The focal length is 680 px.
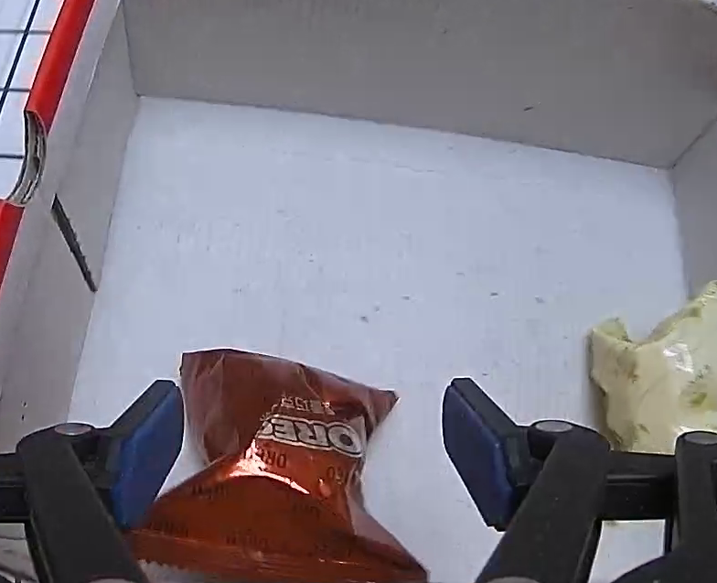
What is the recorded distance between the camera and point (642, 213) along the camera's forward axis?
0.324 meters

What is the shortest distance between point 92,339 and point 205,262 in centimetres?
5.6

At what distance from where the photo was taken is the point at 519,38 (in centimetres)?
26.2

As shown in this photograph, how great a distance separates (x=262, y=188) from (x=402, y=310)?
0.263 ft

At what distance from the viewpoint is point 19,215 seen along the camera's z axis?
6.41 inches

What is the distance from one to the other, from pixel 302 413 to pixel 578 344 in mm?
145

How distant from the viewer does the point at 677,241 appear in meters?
0.322

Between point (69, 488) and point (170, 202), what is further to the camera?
point (170, 202)

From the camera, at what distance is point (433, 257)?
11.60 inches

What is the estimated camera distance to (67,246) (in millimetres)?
214

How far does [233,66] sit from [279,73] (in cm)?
2.0

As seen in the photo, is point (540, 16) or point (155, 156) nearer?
point (540, 16)

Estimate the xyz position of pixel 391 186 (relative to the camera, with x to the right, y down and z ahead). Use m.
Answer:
(0.015, -0.047, 0.304)

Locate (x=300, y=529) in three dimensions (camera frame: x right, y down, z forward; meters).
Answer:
(-0.015, 0.065, 0.180)

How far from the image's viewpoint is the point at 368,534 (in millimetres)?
185

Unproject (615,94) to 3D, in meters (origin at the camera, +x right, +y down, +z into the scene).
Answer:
(0.118, -0.087, 0.287)

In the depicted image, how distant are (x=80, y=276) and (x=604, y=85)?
23.4cm

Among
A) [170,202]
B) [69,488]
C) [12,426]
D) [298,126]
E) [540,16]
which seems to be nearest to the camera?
[69,488]

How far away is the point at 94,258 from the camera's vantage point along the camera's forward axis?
0.254 m

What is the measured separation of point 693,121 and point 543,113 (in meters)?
0.078

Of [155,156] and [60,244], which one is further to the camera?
[155,156]

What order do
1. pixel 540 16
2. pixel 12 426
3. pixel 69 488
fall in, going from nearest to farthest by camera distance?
1. pixel 69 488
2. pixel 12 426
3. pixel 540 16

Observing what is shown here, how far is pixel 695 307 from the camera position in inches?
9.80
